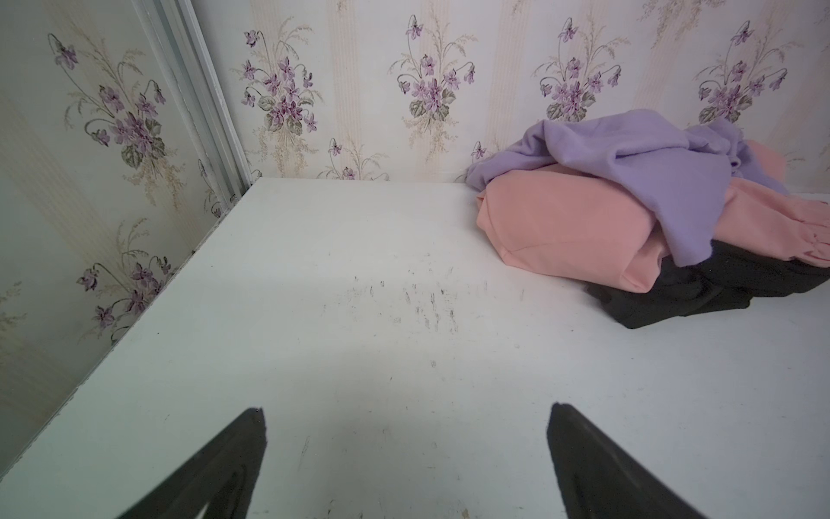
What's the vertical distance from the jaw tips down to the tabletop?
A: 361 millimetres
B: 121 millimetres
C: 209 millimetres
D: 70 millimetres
B
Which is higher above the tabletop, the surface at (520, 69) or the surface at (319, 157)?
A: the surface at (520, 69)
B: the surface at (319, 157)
A
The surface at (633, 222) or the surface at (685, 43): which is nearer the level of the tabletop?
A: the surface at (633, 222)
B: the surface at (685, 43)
A
